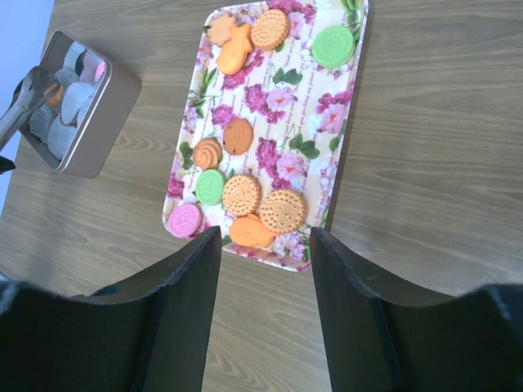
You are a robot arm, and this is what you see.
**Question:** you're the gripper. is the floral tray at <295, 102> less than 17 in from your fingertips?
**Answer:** yes

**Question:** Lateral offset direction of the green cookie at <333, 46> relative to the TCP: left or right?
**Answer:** right

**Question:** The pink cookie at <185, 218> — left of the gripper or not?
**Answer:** yes

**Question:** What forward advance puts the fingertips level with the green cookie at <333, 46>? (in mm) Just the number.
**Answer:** 249

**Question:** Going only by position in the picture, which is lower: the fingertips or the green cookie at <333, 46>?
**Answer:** the fingertips

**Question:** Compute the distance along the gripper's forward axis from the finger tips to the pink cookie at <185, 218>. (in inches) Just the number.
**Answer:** 5.8

